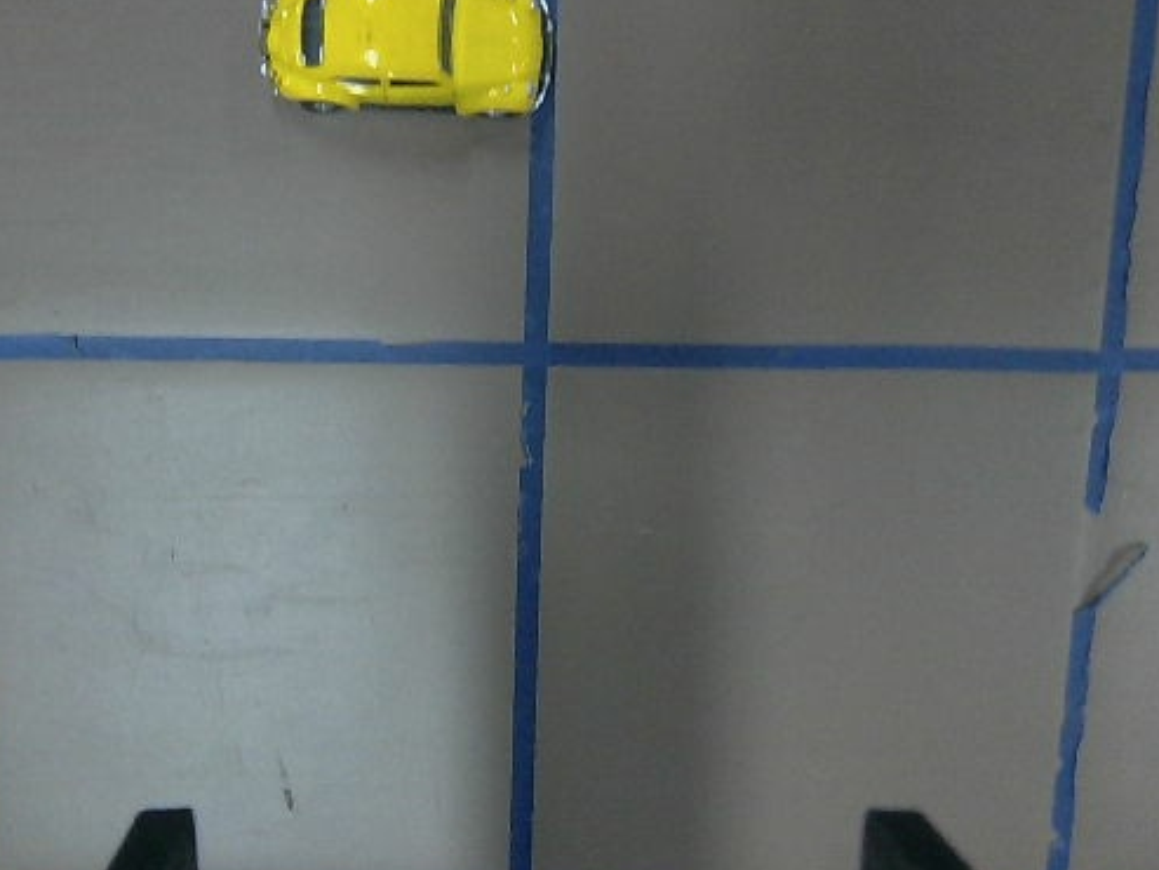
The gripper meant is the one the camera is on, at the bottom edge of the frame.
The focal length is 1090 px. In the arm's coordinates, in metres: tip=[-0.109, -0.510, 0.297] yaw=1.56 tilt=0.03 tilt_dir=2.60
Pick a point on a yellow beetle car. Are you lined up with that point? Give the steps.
Yellow beetle car: at (349, 43)
Where the gripper would land: (461, 517)
Error right in the picture ≈ -0.040 m
Error up in the picture ≈ 0.186 m
Picture right, in the arm's axes = (cos(yaw), sin(yaw)) = (cos(1.56), sin(1.56)) = (0.011, 1.000)
Picture up, in the arm's axes = (-sin(yaw), cos(yaw)) = (-1.000, 0.011)
Move = error right * picture right + error up * picture up = -0.040 * (0.011, 1.000) + 0.186 * (-1.000, 0.011) = (-0.186, -0.038) m
Goal = tip + move = (-0.109, -0.510) + (-0.186, -0.038) = (-0.295, -0.548) m
Length of the move = sqrt((-0.186)^2 + (-0.038)^2) = 0.190 m
Lined up (within 0.02 m)? 0.190 >= 0.02, so no
